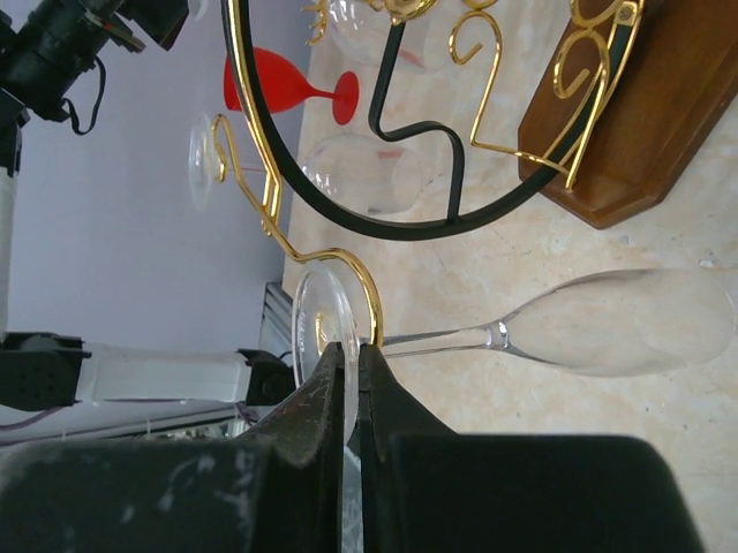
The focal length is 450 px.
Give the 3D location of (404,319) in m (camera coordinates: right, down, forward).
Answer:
(0.043, 0.048, 0.555)

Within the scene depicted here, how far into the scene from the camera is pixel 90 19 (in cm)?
40.8

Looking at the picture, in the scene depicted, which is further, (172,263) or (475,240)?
(172,263)

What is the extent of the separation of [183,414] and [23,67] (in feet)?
2.227

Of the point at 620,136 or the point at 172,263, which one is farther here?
the point at 172,263

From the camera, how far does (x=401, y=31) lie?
0.225 meters

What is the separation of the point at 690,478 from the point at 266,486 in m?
0.366

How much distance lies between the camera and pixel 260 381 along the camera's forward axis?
598 mm

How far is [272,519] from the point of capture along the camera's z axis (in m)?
0.030

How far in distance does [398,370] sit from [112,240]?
53.2 centimetres

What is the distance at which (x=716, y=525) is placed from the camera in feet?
0.941

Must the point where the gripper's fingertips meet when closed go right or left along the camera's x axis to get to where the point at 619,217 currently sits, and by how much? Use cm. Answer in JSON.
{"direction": "right", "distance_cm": 18.6}

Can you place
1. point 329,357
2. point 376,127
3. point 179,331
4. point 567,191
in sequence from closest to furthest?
point 329,357 → point 376,127 → point 567,191 → point 179,331

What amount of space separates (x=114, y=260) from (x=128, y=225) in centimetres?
6.7

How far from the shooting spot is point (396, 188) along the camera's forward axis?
501 millimetres

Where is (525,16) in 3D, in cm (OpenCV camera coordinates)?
(13.9, -23.5, 39.8)

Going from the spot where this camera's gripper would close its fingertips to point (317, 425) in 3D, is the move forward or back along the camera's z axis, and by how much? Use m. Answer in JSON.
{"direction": "back", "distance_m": 0.074}

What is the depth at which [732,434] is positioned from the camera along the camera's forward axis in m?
0.278

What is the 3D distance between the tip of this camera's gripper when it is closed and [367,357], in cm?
3.2

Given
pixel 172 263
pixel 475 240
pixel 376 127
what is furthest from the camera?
pixel 172 263

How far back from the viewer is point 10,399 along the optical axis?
17.80 inches

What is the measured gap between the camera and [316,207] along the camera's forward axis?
253 millimetres

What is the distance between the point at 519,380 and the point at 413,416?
14.28 inches

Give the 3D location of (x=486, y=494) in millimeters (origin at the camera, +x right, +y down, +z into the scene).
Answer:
(8, 15, 31)

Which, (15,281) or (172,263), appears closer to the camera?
(15,281)

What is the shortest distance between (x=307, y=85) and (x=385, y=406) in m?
0.608

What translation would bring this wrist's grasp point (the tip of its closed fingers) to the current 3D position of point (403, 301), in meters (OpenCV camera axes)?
(0.046, 0.005, 0.407)
